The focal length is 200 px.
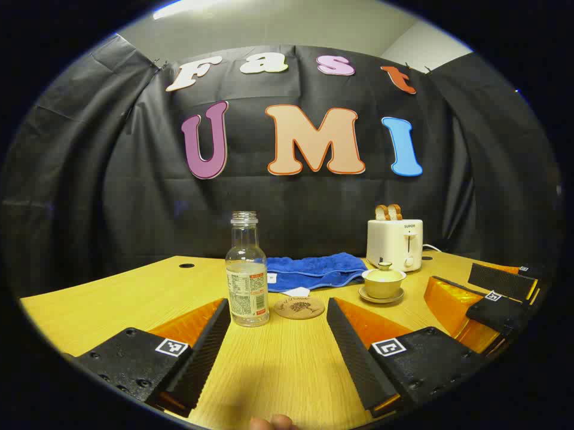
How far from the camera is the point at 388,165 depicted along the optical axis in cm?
63.1

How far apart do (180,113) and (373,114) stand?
0.823 m

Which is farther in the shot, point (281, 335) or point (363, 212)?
point (363, 212)

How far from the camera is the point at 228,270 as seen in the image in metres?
0.246

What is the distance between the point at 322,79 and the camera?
0.622 metres

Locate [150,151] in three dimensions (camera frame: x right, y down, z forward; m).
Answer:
(-0.596, -0.323, 0.639)

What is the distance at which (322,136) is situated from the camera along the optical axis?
610mm

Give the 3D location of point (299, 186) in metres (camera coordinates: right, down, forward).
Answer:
(0.041, -0.107, 0.628)

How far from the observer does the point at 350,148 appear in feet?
2.010

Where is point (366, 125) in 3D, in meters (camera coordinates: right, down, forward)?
(0.317, -0.401, 0.634)

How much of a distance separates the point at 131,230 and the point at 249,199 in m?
0.550

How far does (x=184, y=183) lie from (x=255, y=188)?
29.4 centimetres

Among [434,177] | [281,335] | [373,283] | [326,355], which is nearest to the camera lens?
[326,355]

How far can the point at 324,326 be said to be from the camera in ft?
0.820

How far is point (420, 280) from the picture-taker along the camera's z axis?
13.96 inches

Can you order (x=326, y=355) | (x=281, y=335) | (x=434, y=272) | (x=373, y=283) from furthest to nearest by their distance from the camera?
(x=434, y=272) → (x=373, y=283) → (x=281, y=335) → (x=326, y=355)

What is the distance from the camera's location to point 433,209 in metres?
0.582

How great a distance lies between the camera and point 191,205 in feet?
2.166

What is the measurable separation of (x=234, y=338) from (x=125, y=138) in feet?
3.267

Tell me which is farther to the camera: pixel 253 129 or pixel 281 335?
pixel 253 129

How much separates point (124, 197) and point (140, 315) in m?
0.652

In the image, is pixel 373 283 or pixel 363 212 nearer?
pixel 373 283

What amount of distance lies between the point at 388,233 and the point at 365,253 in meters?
0.208
